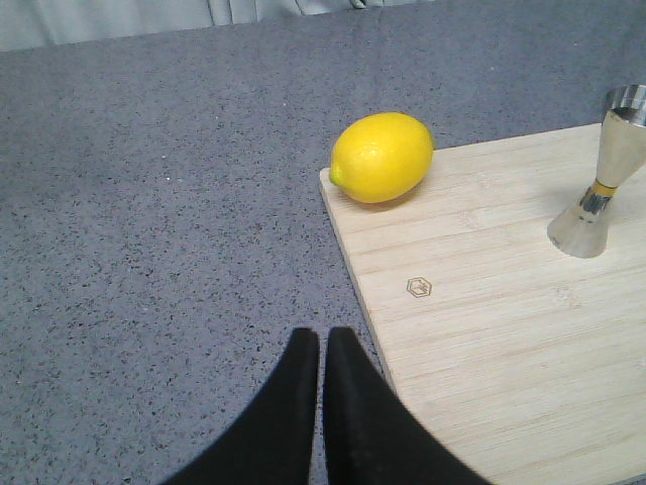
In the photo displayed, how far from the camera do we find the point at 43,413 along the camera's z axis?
0.997 ft

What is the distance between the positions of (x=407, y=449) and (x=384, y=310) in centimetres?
26.4

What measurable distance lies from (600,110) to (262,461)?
560 millimetres

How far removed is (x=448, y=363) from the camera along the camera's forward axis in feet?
1.001

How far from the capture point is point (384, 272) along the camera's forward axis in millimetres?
353

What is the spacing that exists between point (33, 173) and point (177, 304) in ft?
0.695

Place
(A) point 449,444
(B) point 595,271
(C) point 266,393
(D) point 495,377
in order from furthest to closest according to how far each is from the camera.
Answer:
1. (B) point 595,271
2. (D) point 495,377
3. (A) point 449,444
4. (C) point 266,393

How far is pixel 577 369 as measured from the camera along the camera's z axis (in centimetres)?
30.2

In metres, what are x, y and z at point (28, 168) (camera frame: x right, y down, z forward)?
(-0.269, -0.049, 0.459)

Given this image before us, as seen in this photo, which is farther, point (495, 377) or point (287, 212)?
point (287, 212)

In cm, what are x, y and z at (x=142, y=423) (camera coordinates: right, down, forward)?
(-10.8, 12.0, 29.9)

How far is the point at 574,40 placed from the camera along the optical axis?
2.032 feet

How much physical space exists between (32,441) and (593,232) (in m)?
0.385

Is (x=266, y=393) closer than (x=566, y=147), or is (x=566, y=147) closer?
(x=266, y=393)

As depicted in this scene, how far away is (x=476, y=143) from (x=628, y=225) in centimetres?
15.1

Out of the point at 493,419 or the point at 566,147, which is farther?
the point at 566,147

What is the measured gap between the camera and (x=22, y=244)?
39.7cm

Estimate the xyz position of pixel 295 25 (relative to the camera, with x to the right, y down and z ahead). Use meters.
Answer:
(-0.037, -0.255, 0.650)

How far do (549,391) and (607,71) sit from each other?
43.2 centimetres

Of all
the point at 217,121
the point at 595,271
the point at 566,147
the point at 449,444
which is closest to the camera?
the point at 449,444

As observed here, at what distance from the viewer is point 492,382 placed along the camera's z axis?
0.296m

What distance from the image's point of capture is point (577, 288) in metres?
0.343

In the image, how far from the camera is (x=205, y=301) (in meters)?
0.358
